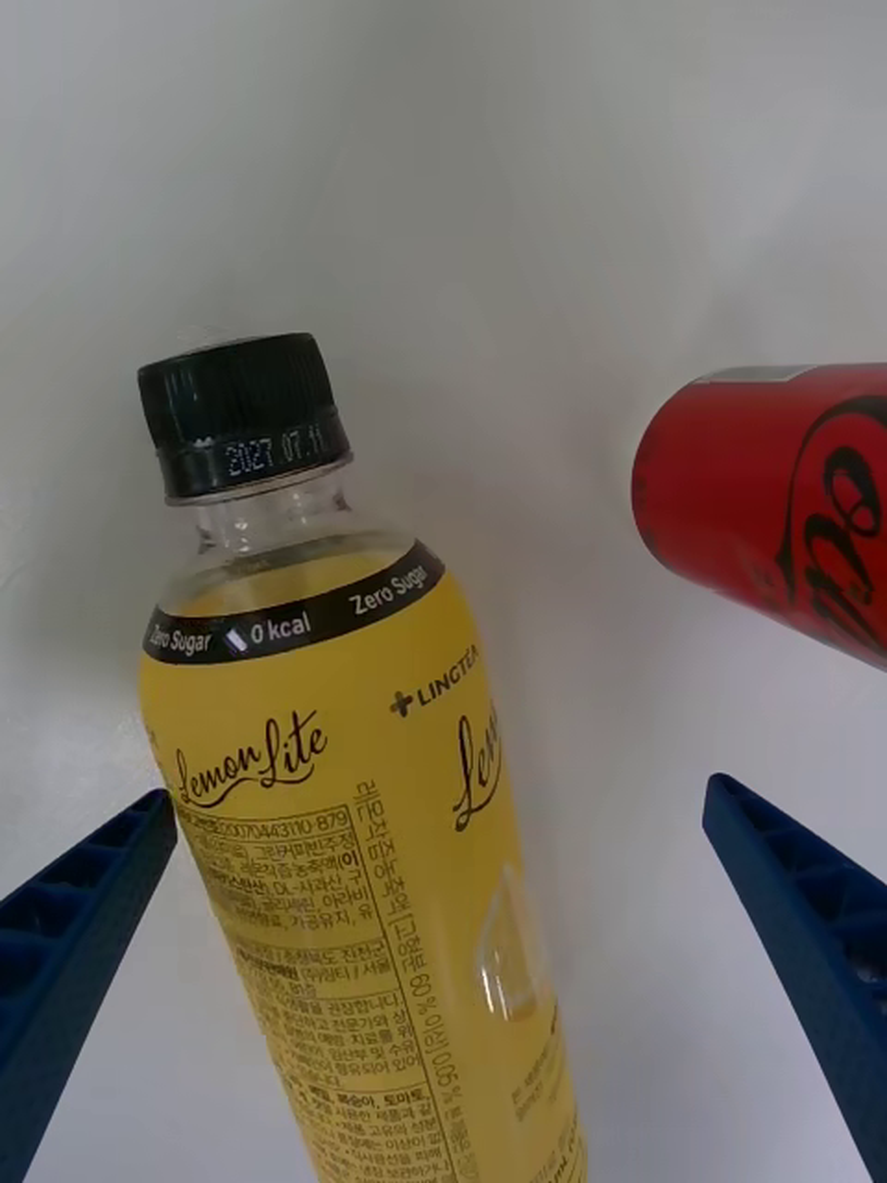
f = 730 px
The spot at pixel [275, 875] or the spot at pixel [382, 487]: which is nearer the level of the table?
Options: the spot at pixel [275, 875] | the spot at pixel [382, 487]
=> the spot at pixel [382, 487]
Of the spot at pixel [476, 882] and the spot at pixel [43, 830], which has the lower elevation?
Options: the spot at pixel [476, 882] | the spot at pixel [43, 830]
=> the spot at pixel [43, 830]
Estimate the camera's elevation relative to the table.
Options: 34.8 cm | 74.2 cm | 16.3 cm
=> 16.3 cm
